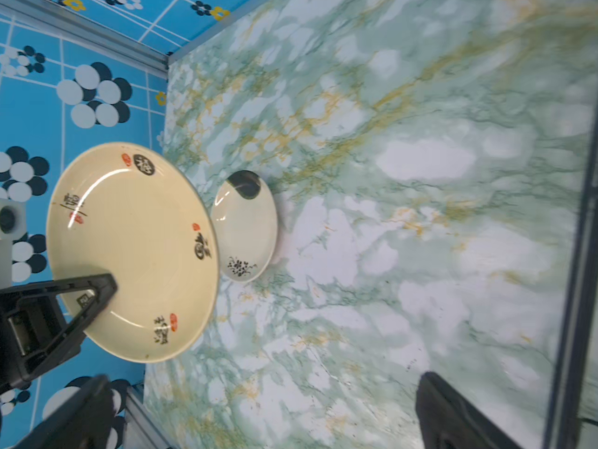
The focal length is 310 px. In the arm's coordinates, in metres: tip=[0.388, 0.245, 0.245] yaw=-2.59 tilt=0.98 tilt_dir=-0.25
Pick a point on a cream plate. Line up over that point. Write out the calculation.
Cream plate: pixel (128, 223)
Spot straight below the gripper: (462, 320)
Error right in the image ≈ -0.169 m
Error up in the image ≈ 0.069 m
Image right, in the arm's axes = (cos(yaw), sin(yaw)) = (cos(-2.59), sin(-2.59)) = (-0.852, -0.524)
Image up, in the arm's axes = (-sin(yaw), cos(yaw)) = (0.524, -0.852)
Move = error right × image right + error up × image up = -0.169 × (-0.852, -0.524) + 0.069 × (0.524, -0.852) = (0.180, 0.030) m
Goal = tip + move = (0.388, 0.245) + (0.180, 0.030) = (0.568, 0.275) m
Length of the move = √(0.180² + 0.030²) = 0.182 m
Lined up before the move (within 0.02 m)? 0.182 ≥ 0.02, so no
